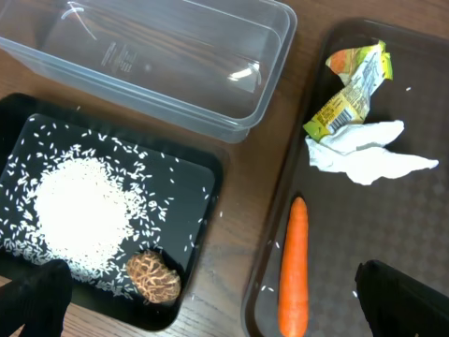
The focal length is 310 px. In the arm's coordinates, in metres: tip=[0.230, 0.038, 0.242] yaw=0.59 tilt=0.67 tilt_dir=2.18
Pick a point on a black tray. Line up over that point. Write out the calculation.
Black tray: at (152, 317)
Where the gripper would land: (218, 246)
Offset right in the image ≈ -0.069 m
Offset up in the image ≈ -0.075 m
Image right, in the arm's axes = (cos(yaw), sin(yaw)) = (cos(0.59), sin(0.59)) = (0.831, 0.556)
Image up, in the arm's axes = (-sin(yaw), cos(yaw)) = (-0.556, 0.831)
Move = offset right · image right + offset up · image up = -0.069 · (0.831, 0.556) + (-0.075) · (-0.556, 0.831) = (-0.016, -0.101) m
Goal = tip + move = (0.230, 0.038) + (-0.016, -0.101) = (0.214, -0.063) m
Distance to move = √((-0.016)² + (-0.101)²) = 0.102 m
Lined up already (within 0.02 m)? 0.102 ≥ 0.02, so no
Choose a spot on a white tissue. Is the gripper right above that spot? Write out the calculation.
White tissue: at (350, 153)
Where the gripper would land: (218, 246)
Offset right in the image ≈ 0.140 m
Offset up in the image ≈ 0.100 m
Image right, in the arm's axes = (cos(yaw), sin(yaw)) = (cos(0.59), sin(0.59)) = (0.831, 0.556)
Image up, in the arm's axes = (-sin(yaw), cos(yaw)) = (-0.556, 0.831)
Move = offset right · image right + offset up · image up = 0.140 · (0.831, 0.556) + 0.100 · (-0.556, 0.831) = (0.061, 0.161) m
Goal = tip + move = (0.230, 0.038) + (0.061, 0.161) = (0.291, 0.199) m
Distance to move = √(0.061² + 0.161²) = 0.172 m
Lined up (within 0.02 m)? 0.172 ≥ 0.02, so no
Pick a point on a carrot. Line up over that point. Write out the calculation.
Carrot: at (294, 309)
Where the gripper would land: (218, 246)
Offset right in the image ≈ 0.075 m
Offset up in the image ≈ -0.059 m
Image right, in the arm's axes = (cos(yaw), sin(yaw)) = (cos(0.59), sin(0.59)) = (0.831, 0.556)
Image up, in the arm's axes = (-sin(yaw), cos(yaw)) = (-0.556, 0.831)
Move = offset right · image right + offset up · image up = 0.075 · (0.831, 0.556) + (-0.059) · (-0.556, 0.831) = (0.095, -0.007) m
Goal = tip + move = (0.230, 0.038) + (0.095, -0.007) = (0.325, 0.031) m
Distance to move = √(0.095² + (-0.007)²) = 0.095 m
Lined up already (within 0.02 m)? 0.095 ≥ 0.02, so no
